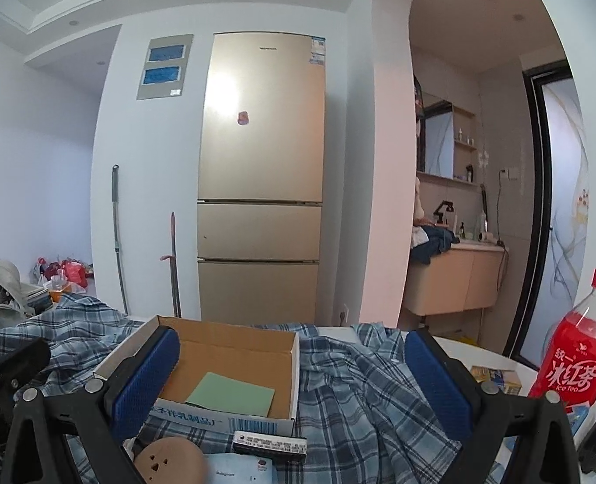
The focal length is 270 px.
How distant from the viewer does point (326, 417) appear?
0.859 feet

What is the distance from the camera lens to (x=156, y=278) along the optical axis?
5.161ft

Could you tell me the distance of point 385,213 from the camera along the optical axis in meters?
1.252

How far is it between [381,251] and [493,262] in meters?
0.842

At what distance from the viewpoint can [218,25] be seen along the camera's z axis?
136.0 cm

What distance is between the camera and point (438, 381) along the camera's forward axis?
0.072m

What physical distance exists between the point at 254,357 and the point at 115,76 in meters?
2.049

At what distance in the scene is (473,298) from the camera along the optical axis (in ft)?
4.652

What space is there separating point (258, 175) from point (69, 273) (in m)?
2.595

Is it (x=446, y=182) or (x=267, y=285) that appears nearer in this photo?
(x=267, y=285)

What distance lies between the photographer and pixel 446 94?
162.3cm

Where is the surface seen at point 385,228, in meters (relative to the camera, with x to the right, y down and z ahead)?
(0.429, -0.070, 1.264)

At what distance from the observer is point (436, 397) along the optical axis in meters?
0.071

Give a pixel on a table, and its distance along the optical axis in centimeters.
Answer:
(491, 354), 38.0 centimeters

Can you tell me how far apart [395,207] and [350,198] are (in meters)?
0.348

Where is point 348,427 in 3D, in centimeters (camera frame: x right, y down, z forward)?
(5.8, 20.5, 24.3)

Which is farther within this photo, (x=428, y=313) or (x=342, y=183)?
(x=342, y=183)

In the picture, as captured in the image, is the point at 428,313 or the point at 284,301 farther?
the point at 428,313
